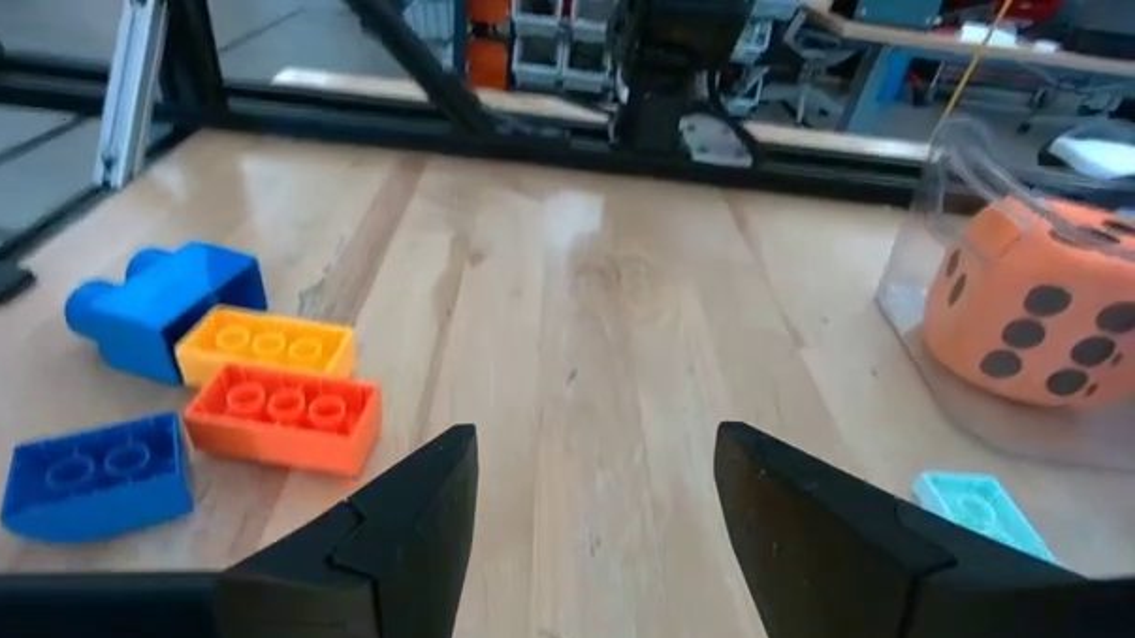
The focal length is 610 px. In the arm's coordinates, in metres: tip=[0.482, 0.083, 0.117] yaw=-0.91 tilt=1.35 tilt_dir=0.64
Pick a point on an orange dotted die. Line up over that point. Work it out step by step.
Orange dotted die: pixel (1028, 328)
Spot straight below the gripper: below the picture
Offset right in the picture: about 0.225 m
Offset up in the picture: about 0.159 m
Picture right, in the arm's axes = (cos(yaw), sin(yaw)) = (cos(-0.91), sin(-0.91)) = (0.614, -0.790)
Picture up, in the arm's axes = (-sin(yaw), cos(yaw)) = (0.790, 0.614)
Move = offset right * picture right + offset up * picture up = 0.225 * (0.614, -0.790) + 0.159 * (0.790, 0.614) = (0.264, -0.080) m
New position = tip + move = (0.482, 0.083) + (0.264, -0.080) = (0.746, 0.003) m
Length of the move = sqrt(0.264^2 + (-0.080)^2) = 0.276 m
Lined up to begin with (within 0.02 m)? 0.276 >= 0.02, so no
